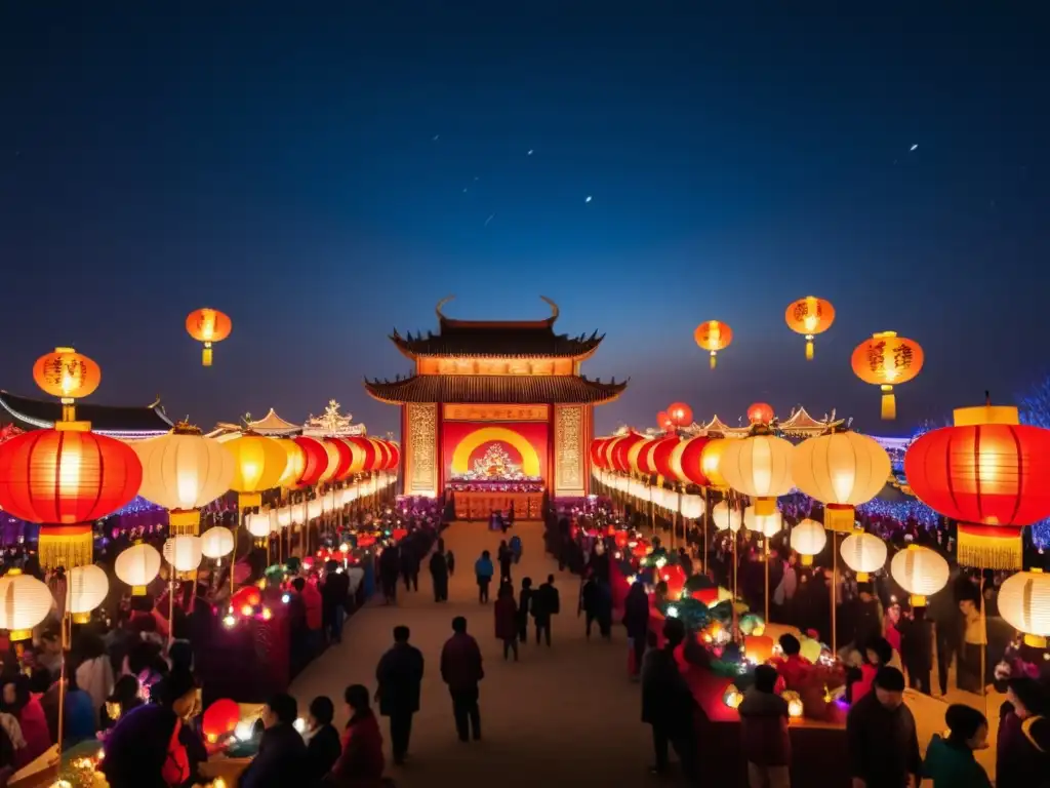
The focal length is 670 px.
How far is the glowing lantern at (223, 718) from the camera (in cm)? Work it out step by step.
Endpoints: (220, 698), (220, 740)
True size ≈ 28.1 cm
Size in pixels = 740 − 698 = 42 px
Distance from the camera = focal length × true size / size in pixels = 670 × 28.1 / 42 = 448.3 cm
